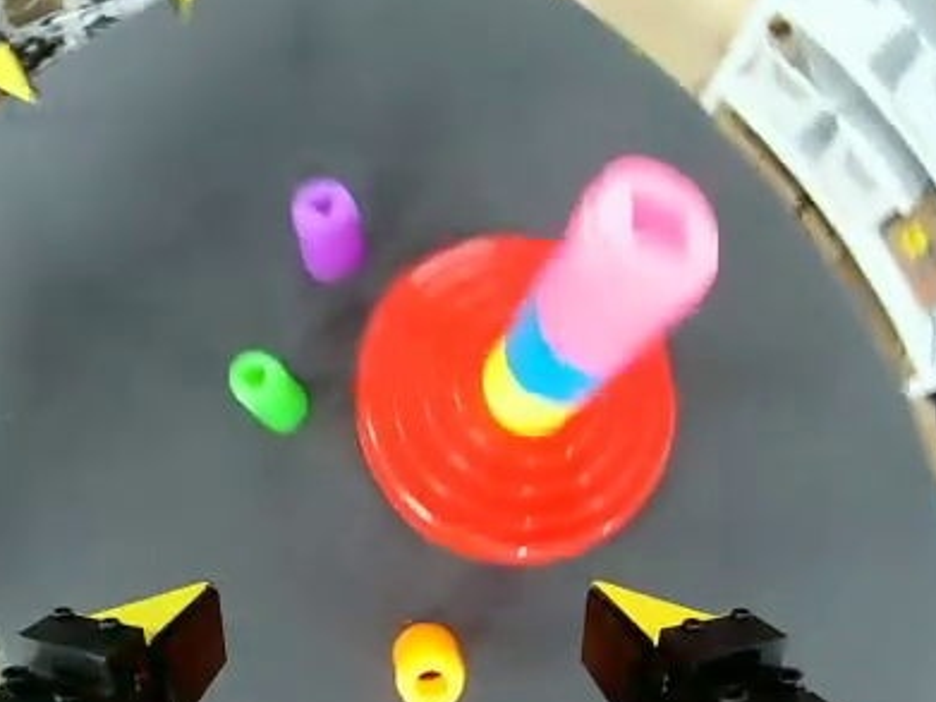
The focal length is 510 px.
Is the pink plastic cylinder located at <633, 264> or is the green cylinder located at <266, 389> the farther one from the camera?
The green cylinder.
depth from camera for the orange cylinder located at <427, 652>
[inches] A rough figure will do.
8 in.
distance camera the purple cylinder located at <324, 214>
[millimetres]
236 mm.
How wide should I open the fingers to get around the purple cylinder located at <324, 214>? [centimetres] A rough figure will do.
3 cm.
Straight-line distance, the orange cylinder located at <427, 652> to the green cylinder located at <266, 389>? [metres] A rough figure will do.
0.13 m.
